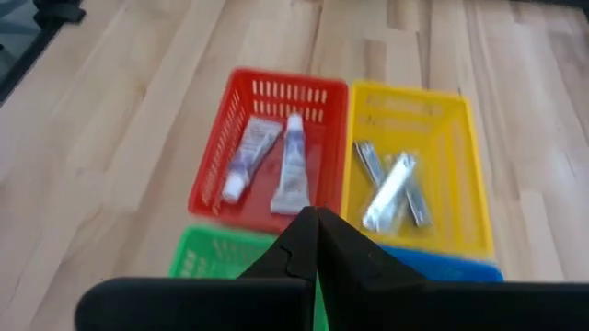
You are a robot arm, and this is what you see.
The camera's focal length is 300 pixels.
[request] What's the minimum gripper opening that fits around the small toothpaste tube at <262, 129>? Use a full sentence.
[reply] The real width of the small toothpaste tube at <262, 129> is roughly 2.4 cm.
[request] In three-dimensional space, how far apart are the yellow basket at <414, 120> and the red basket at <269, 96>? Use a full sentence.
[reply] Measured in 3D, the distance from the yellow basket at <414, 120> to the red basket at <269, 96> is 15.2 cm.
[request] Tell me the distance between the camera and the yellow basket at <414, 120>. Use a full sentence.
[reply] The estimated depth of the yellow basket at <414, 120> from the camera is 30.6 cm.
